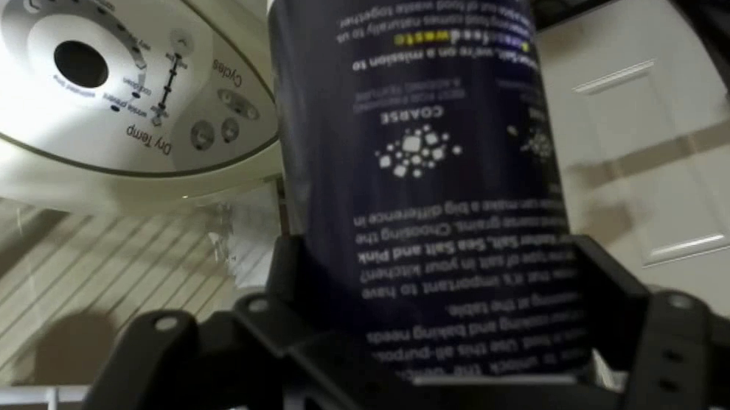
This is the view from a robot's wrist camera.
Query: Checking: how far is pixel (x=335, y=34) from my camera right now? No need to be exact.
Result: Close to 14 cm.
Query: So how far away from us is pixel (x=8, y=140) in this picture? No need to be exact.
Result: 29 cm, roughly.
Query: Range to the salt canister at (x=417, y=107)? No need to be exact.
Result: Its depth is about 13 cm.
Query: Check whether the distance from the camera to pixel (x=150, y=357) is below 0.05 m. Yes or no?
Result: no
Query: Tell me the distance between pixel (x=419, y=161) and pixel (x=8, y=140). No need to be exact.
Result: approx 27 cm
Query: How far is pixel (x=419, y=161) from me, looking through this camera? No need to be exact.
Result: 13 cm or so.
